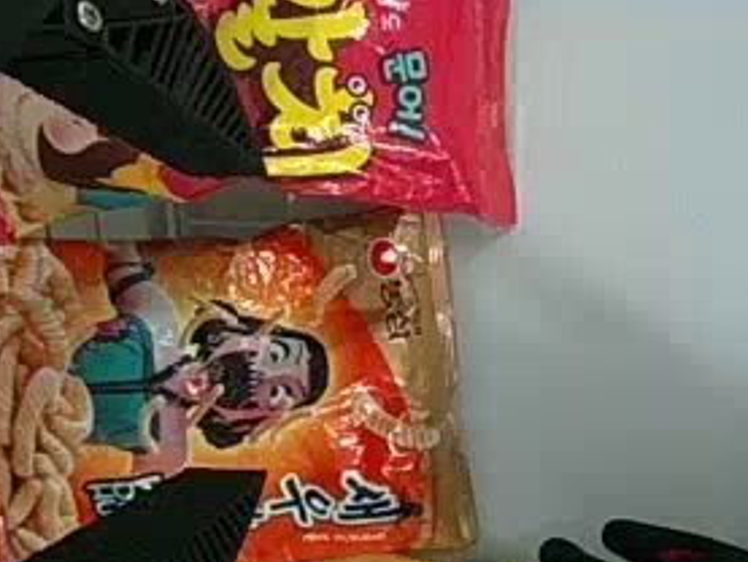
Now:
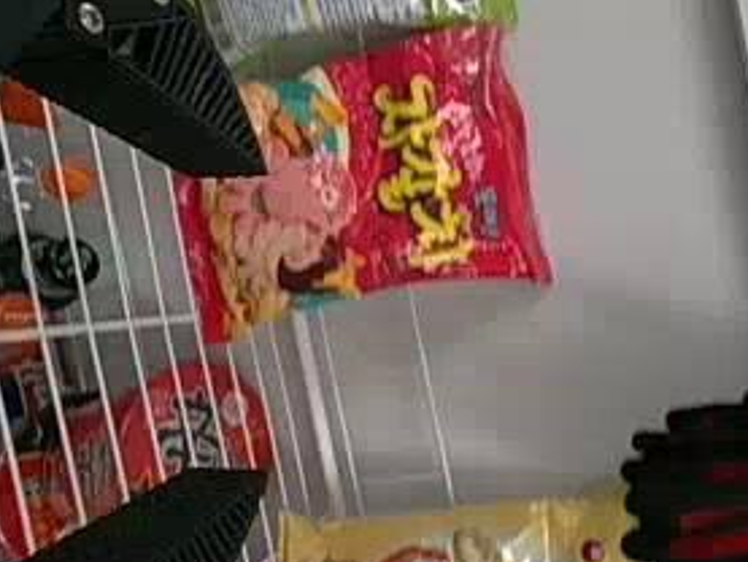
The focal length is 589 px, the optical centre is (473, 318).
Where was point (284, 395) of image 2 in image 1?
hidden
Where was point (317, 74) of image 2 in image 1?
out of view
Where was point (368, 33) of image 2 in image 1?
out of view
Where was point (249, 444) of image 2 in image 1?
hidden
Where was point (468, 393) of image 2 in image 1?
hidden
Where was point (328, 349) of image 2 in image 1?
hidden
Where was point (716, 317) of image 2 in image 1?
[742, 379]
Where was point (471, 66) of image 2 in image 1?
out of view
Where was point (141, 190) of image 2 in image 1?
out of view
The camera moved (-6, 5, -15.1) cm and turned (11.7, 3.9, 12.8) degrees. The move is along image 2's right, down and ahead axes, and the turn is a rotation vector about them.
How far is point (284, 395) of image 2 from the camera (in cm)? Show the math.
Same point in image 1: hidden, so can't triangulate
Estimated depth ≈ 47.7 cm
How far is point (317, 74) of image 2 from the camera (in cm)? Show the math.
Same point in image 1: out of view, so can't triangulate
Estimated depth ≈ 37.7 cm
